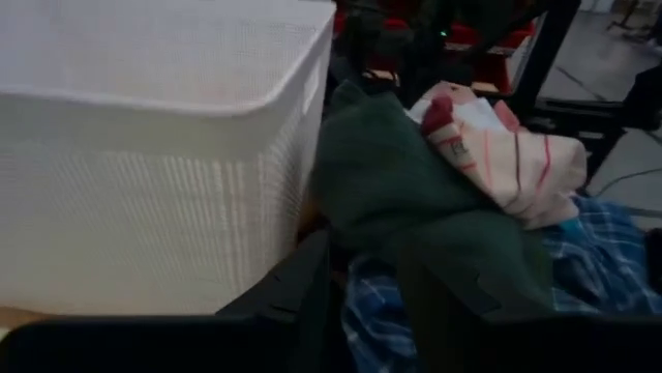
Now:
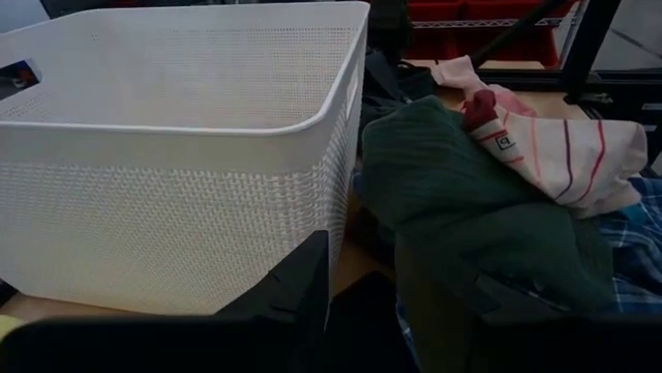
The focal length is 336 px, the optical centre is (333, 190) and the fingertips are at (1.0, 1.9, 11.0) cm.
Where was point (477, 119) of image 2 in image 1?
[434, 123]
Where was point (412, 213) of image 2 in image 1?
[366, 215]
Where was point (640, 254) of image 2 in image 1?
[576, 265]
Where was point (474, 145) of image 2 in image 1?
[430, 149]
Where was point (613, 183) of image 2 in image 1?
[556, 197]
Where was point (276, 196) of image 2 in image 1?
[217, 186]
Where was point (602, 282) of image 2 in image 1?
[544, 291]
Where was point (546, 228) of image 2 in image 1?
[494, 236]
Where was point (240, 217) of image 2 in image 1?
[177, 208]
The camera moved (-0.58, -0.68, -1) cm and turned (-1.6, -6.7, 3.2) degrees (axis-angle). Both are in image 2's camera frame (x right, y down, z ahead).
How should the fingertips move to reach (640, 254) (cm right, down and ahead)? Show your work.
Match in image 1: (576, 265)
Lens distortion: small
Without the rotation = (576, 265) rotated by (1.6, 6.7, -3.2) degrees = (644, 246)
Shift in y = 246 − 254 = -8 px, too small to triangulate
Estimated depth ≈ 22.7 cm
Right of the camera ≈ 21.0 cm
Down from the camera ≈ 4.4 cm
From the fingertips = (right, down, depth) − fingertips = (21.0, 4.4, 22.7) − (1.0, 1.9, 11.0) = (20.0, 2.5, 11.7) cm
Between the fingers? no
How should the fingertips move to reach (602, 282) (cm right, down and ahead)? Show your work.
Match in image 1: (544, 291)
Lens distortion: small
Without the rotation = (544, 291) rotated by (1.6, 6.7, -3.2) degrees = (607, 275)
Shift in y = 275 − 282 = -7 px, too small to triangulate
Estimated depth ≈ 20.0 cm
Right of the camera ≈ 16.2 cm
Down from the camera ≈ 5.6 cm
From the fingertips = (right, down, depth) − fingertips = (16.2, 5.6, 20.0) − (1.0, 1.9, 11.0) = (15.2, 3.7, 9.0) cm
Between the fingers? no
